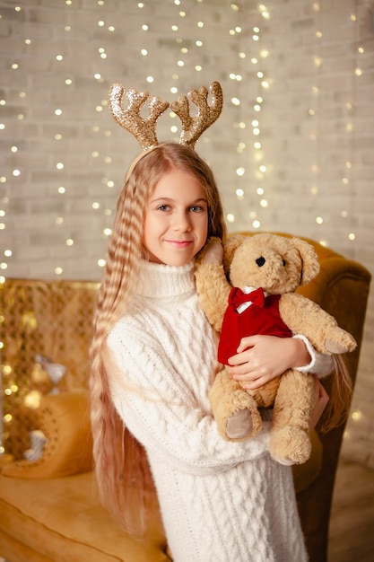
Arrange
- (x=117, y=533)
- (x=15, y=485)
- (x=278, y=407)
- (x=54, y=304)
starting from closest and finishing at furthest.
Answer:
(x=278, y=407) < (x=117, y=533) < (x=15, y=485) < (x=54, y=304)

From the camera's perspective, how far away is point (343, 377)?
5.63 ft

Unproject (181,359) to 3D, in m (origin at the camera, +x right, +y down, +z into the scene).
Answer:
(-0.01, 0.17, 1.58)

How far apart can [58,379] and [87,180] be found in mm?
1033

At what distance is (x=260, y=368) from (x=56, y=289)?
1610 millimetres

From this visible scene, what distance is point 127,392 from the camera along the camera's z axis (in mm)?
1543

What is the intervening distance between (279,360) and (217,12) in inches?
116

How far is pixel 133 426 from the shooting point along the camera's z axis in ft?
5.18

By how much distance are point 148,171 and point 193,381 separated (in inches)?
18.4

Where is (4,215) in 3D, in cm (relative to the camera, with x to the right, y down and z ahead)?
(-82, -30, 325)

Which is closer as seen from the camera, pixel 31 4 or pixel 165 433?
pixel 165 433

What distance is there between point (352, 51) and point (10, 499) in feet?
8.34

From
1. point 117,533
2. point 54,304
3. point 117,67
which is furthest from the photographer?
point 117,67

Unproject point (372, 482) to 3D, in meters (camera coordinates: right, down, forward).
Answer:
(0.88, 0.96, 3.45)

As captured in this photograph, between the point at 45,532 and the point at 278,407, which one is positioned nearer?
the point at 278,407

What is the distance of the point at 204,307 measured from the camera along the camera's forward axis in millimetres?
1608

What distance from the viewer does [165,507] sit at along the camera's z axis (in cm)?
164

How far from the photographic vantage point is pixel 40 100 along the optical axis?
331cm

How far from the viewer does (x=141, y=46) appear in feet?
11.9

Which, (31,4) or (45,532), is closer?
(45,532)

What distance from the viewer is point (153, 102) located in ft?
5.39

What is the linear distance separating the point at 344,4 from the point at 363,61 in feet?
1.03

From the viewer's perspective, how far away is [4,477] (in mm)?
2262
